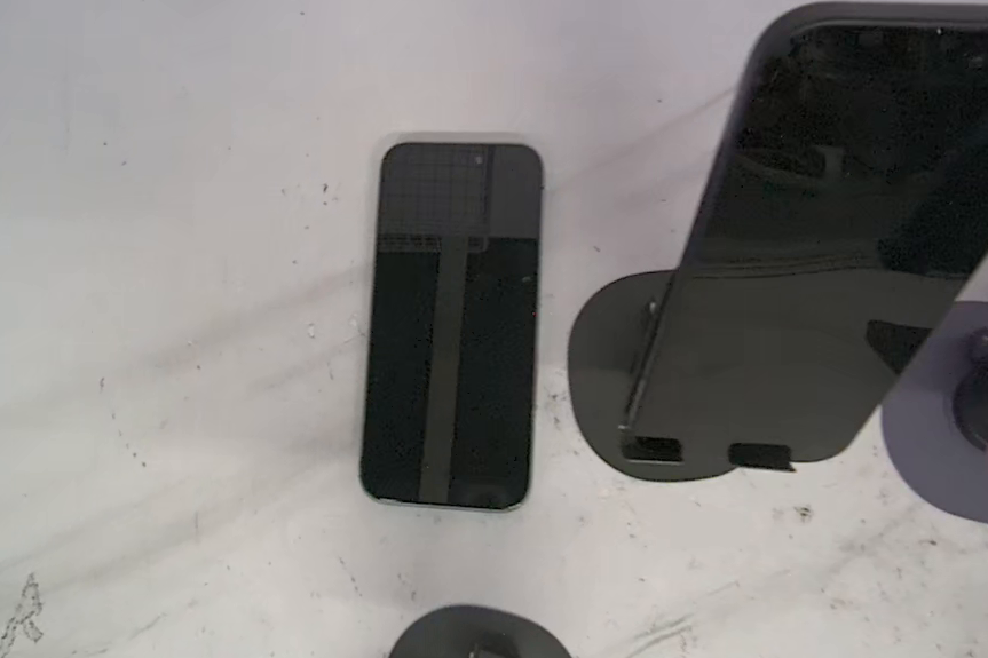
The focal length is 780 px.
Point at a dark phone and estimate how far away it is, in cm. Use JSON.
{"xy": [907, 118], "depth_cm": 16.8}
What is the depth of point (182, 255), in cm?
35.3
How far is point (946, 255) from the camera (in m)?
0.195
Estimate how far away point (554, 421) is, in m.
0.324
